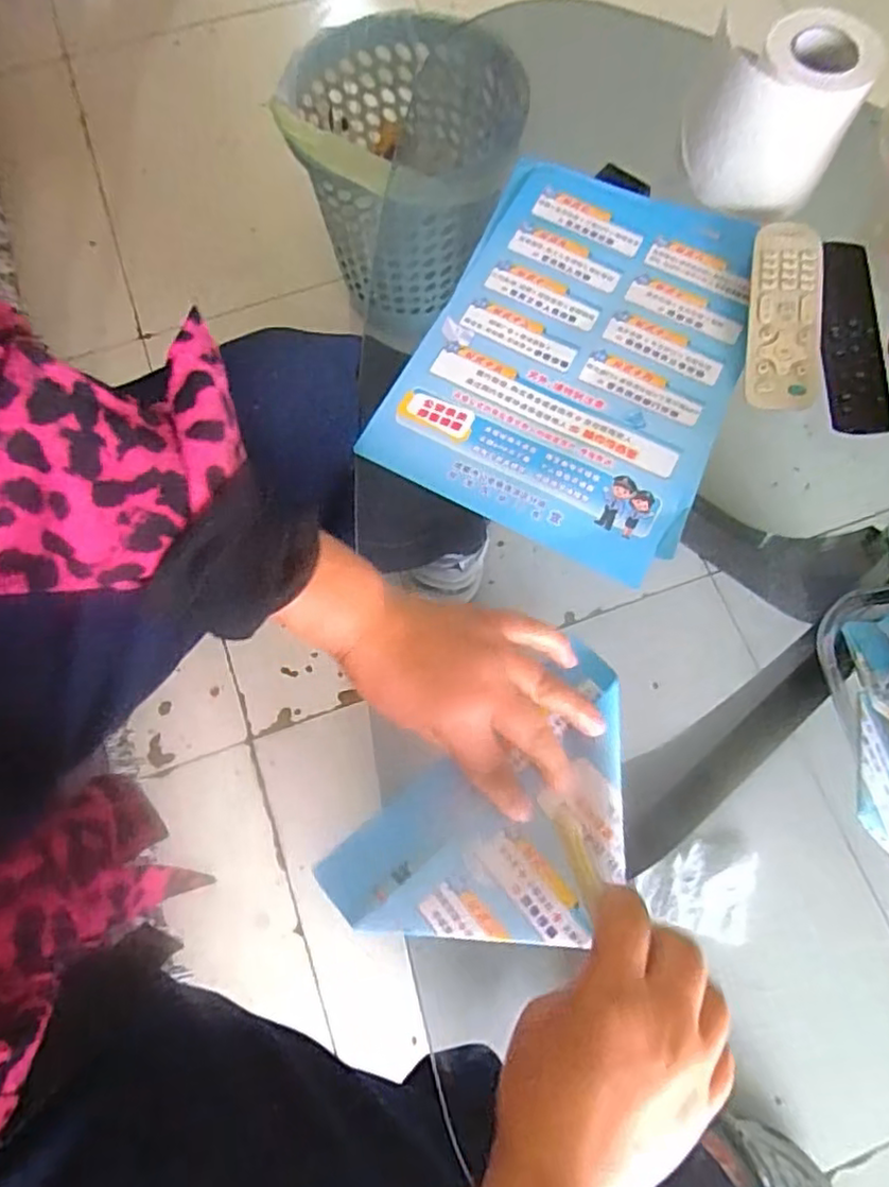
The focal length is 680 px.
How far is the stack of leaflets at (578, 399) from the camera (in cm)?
47.6
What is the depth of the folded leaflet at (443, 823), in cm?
38.3
